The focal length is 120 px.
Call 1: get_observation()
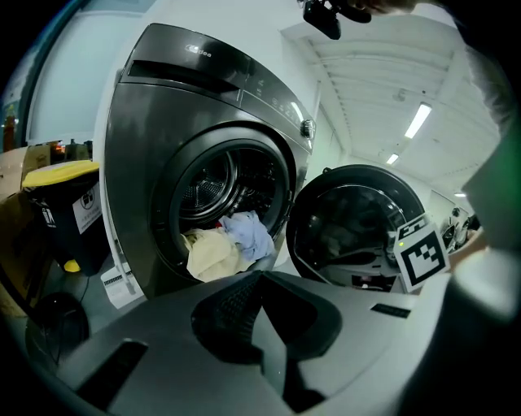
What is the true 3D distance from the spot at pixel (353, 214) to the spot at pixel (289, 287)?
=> 0.338 m.
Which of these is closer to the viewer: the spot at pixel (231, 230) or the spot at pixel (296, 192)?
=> The spot at pixel (231, 230).
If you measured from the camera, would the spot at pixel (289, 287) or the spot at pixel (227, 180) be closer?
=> The spot at pixel (289, 287).
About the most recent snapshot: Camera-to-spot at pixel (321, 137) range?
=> 2.460 m.
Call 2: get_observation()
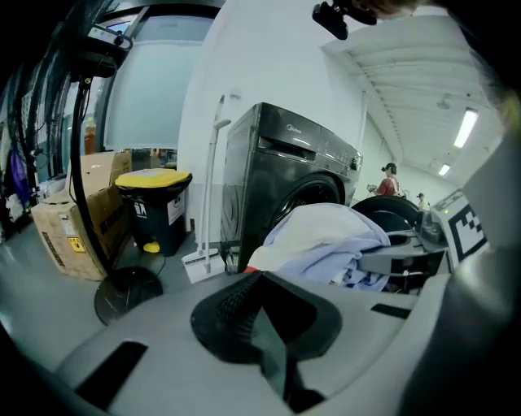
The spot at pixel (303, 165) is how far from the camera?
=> 0.350 m.
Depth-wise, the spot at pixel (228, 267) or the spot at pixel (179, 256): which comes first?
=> The spot at pixel (228, 267).
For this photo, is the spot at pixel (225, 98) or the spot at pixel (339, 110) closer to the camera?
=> The spot at pixel (225, 98).
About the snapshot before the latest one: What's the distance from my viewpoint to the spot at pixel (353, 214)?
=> 0.299 m.
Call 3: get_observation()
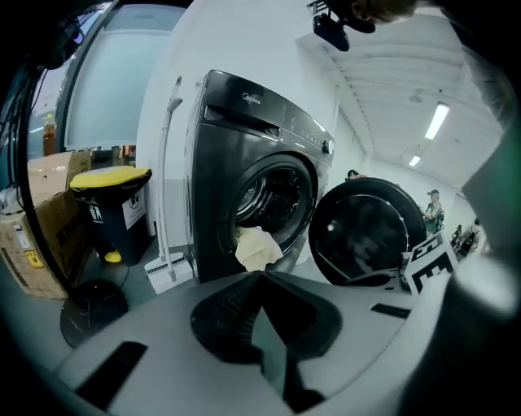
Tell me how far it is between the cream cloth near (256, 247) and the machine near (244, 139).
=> 0.310 m.
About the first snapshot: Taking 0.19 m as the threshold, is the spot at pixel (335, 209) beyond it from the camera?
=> Yes.
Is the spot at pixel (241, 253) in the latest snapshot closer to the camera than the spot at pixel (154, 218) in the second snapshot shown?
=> Yes.
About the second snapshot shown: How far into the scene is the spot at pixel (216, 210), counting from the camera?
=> 0.884 m.
